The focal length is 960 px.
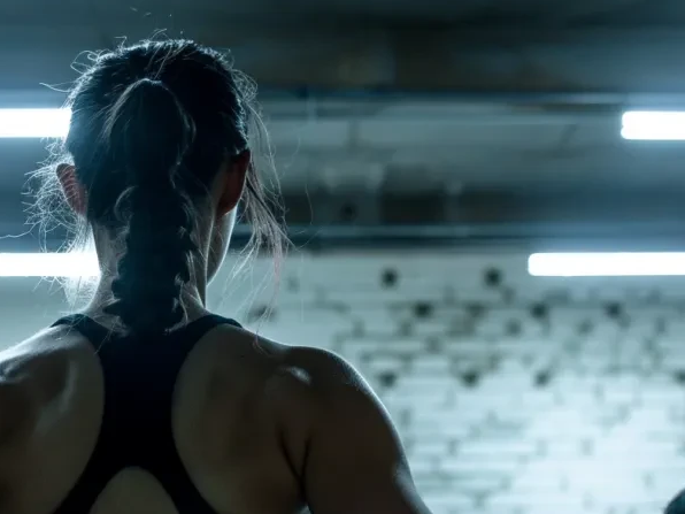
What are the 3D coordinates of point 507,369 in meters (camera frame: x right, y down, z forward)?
(1.24, 0.85, 7.19)

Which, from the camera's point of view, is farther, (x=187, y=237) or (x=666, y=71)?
(x=666, y=71)

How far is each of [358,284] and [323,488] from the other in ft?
21.3

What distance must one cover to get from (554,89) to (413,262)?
3.29 metres

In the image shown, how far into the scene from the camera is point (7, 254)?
627 centimetres

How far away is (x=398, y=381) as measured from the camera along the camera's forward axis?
710 centimetres

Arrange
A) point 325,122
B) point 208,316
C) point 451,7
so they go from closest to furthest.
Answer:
point 208,316 → point 451,7 → point 325,122

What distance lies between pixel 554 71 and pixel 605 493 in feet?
12.7

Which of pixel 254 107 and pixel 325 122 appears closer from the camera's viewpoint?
pixel 254 107

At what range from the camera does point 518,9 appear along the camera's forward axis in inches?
164

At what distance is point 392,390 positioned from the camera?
7.08m

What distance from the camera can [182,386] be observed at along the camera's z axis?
82 centimetres

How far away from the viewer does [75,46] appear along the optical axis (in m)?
4.15

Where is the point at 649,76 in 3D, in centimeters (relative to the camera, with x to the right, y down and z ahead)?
(133, -78, 418)

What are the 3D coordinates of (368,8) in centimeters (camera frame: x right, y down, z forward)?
(11, -105, 410)

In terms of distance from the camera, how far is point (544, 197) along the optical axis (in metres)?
6.75

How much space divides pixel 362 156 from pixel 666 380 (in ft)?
9.87

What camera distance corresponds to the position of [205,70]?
94 cm

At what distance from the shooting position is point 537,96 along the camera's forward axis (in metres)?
4.16

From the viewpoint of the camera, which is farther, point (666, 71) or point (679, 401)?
point (679, 401)

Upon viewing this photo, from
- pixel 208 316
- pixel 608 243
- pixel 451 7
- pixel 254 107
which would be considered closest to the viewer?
pixel 208 316

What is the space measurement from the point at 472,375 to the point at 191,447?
6492mm

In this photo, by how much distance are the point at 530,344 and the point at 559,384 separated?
1.20 ft
